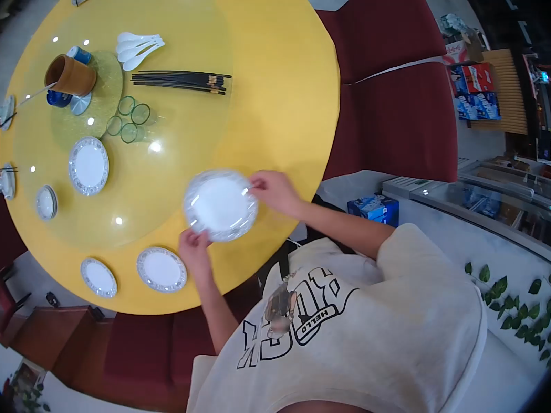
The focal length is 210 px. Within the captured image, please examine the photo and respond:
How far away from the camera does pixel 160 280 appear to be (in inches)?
23.44

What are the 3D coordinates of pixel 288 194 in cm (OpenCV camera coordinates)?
(2.7, -2.4, 42.4)

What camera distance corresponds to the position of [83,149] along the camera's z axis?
408mm

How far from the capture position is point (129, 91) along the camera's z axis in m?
0.43

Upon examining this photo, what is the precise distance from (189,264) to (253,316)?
7.64 inches

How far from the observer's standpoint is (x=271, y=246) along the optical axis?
0.64m

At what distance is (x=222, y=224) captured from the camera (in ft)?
1.60

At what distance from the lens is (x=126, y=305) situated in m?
0.56

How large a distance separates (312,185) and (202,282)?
402 millimetres

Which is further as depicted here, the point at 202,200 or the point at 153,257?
the point at 153,257

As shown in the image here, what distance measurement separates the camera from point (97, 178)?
43.9 centimetres

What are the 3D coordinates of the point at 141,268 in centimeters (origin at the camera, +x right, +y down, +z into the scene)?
(-42.9, 20.1, 56.5)

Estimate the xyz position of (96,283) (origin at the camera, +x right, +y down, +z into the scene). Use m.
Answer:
(-0.667, 0.296, 0.542)

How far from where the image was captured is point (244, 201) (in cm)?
47.4

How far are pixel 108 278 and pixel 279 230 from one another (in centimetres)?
63.6

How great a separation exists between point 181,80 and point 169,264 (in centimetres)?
53.2

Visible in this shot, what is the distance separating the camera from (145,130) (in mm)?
459

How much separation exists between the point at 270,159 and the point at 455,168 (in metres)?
0.61

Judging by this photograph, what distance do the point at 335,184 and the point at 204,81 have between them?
1253 mm
